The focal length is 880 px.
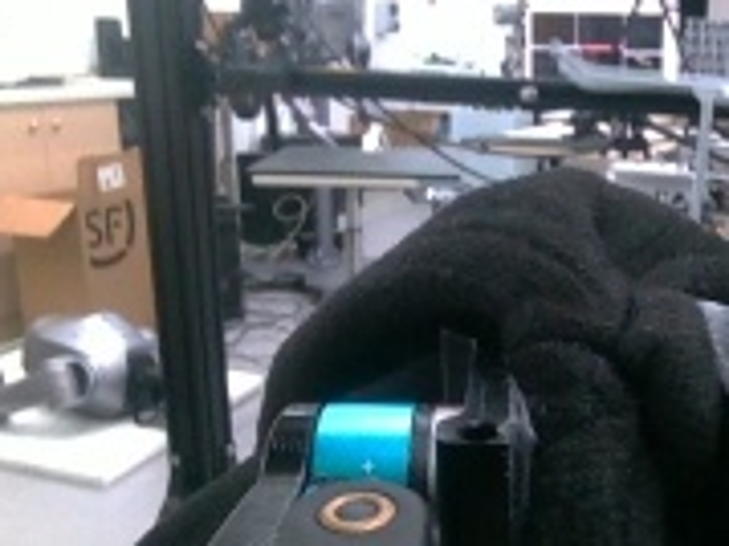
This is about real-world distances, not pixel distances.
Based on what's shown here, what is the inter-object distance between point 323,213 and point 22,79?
1.198m

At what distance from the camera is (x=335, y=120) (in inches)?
129.53

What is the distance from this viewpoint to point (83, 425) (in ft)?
7.902

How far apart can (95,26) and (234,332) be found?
4.622 ft

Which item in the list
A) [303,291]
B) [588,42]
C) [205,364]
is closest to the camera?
[205,364]

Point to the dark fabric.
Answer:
(633, 458)

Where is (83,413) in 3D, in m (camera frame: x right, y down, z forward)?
(-0.722, 0.375, 2.450)

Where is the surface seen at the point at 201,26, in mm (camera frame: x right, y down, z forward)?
(-229, -360, 1379)

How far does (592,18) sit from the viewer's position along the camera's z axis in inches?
108.12

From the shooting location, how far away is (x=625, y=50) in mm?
2705

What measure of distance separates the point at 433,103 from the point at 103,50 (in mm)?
2868

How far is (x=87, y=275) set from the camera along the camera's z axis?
9.613 feet

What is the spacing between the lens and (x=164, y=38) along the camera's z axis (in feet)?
4.408

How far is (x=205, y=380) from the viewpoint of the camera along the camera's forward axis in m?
1.469

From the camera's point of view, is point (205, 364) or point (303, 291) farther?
point (303, 291)

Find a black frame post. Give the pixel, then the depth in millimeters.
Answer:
(173, 152), 1388 millimeters

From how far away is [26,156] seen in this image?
3087 millimetres

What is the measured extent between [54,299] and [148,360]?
666mm

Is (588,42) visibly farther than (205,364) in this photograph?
Yes
